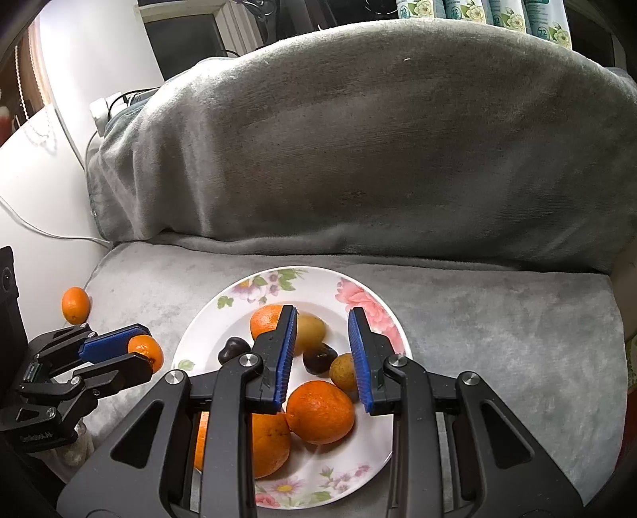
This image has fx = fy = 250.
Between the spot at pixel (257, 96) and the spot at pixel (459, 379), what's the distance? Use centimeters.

Looks like 19.3 centimetres.

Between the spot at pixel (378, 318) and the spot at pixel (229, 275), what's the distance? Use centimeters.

Looks like 17.1 centimetres.

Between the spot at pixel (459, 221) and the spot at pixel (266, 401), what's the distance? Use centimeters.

Looks like 17.7 centimetres.

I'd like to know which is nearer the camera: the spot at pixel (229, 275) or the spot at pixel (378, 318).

The spot at pixel (378, 318) is the nearer one.

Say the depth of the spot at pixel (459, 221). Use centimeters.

Close to 16.8 centimetres.

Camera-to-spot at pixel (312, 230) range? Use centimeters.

About 24.0 centimetres from the camera.

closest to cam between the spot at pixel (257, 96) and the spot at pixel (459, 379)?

The spot at pixel (459, 379) sits closer.

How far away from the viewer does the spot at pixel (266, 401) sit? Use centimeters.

It's 6.3 centimetres away.

